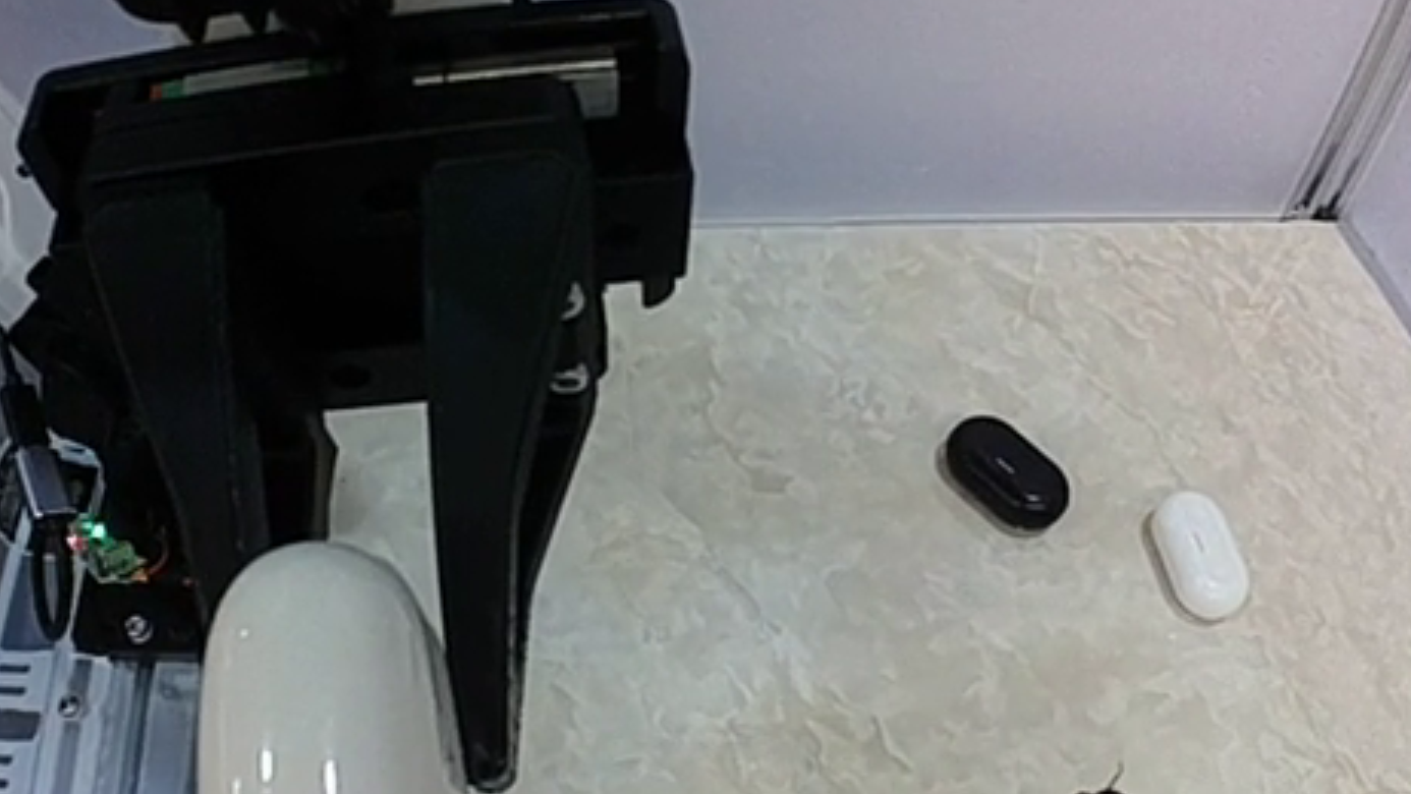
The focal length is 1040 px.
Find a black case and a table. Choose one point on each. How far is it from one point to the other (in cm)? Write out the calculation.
Black case: at (1003, 471), depth: about 46.0 cm
Table: at (871, 618), depth: about 43.0 cm
Offset across the image: about 9.0 cm
Depth offset = 46.0 - 43.0 = 3.0 cm
Straight-line distance = sqrt(offset across the image^2 + depth offset^2) = sqrt(9.0^2 + 3.0^2) = 9.5 cm
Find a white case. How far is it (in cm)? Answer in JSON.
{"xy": [1198, 554], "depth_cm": 42.8}
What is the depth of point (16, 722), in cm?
37.3
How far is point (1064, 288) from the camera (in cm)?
57.8
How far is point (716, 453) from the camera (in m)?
0.490
